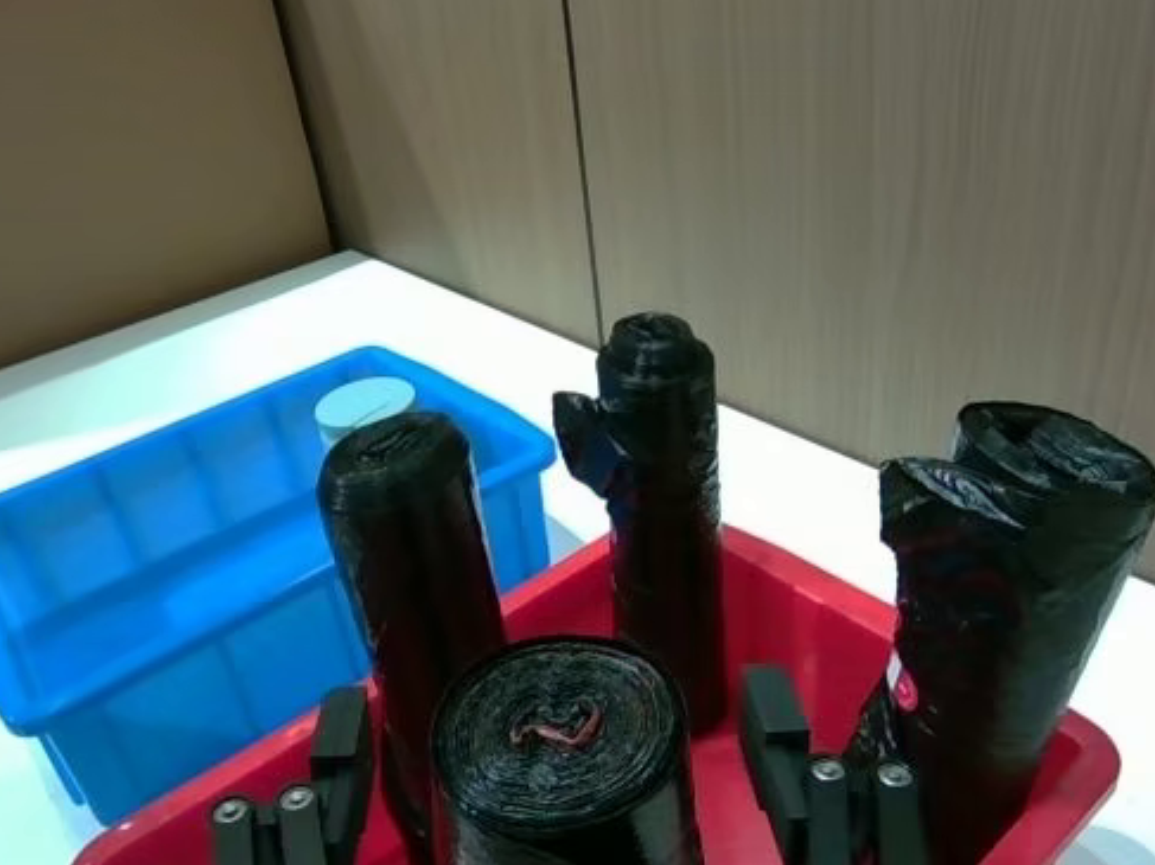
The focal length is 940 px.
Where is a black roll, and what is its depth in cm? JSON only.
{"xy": [563, 761], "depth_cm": 15.5}
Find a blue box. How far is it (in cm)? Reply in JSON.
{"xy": [150, 612], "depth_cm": 46.0}
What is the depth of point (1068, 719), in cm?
26.0
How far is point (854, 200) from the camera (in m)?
0.449
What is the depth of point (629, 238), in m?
0.594
